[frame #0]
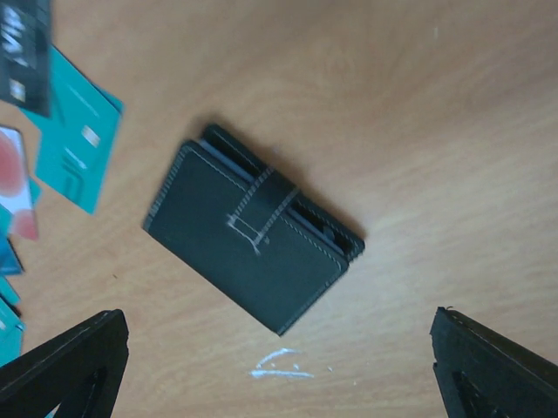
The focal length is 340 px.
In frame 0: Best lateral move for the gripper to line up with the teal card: left.
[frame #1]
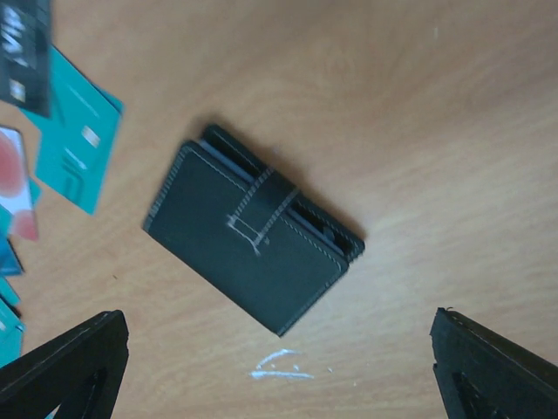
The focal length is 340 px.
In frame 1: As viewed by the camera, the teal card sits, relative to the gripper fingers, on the left.
